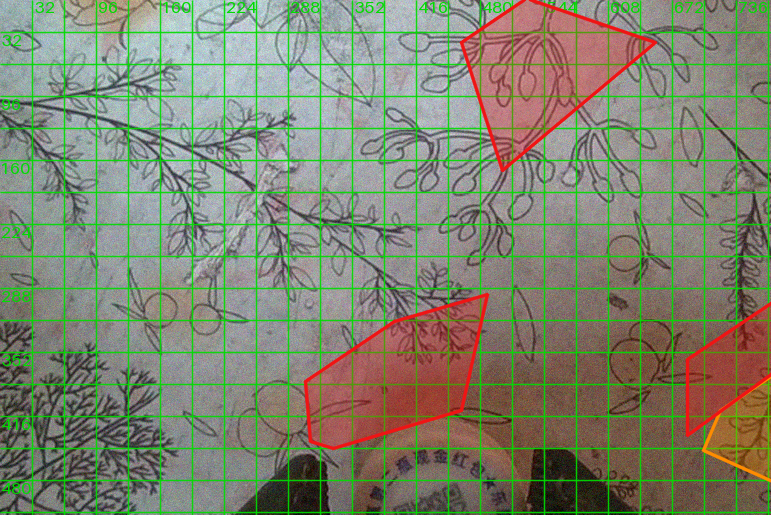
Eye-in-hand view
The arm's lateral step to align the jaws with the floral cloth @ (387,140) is 0.8 centimetres left.
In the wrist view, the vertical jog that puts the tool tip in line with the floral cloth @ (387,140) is 4.5 centimetres up.
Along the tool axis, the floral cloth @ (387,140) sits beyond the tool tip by 4.4 centimetres.
